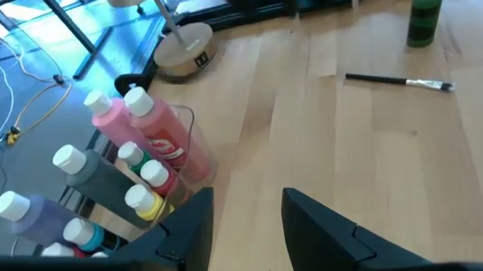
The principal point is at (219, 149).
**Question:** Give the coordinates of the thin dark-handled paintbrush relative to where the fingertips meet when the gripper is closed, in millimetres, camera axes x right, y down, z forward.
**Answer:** (276, -101, 268)

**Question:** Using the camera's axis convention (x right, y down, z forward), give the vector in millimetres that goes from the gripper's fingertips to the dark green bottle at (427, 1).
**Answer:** (258, -210, 264)

